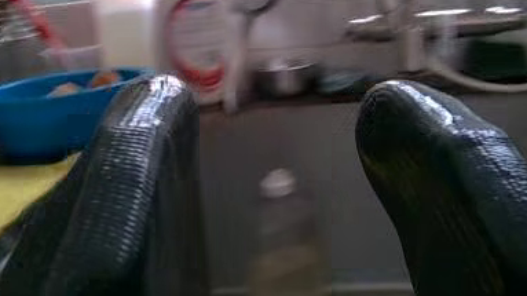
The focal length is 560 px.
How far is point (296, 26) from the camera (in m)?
0.64
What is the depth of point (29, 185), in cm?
39.5
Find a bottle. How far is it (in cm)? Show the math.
Pixel: (278, 258)
Opposite edges: (255, 253), (322, 253)
Apparent span = 322 - 255 = 67 px
True span ≈ 7.0 cm
Distance = focal length * true span / apparent span = 560 * 7.0 / 67 = 58.5 cm
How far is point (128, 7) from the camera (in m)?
0.63
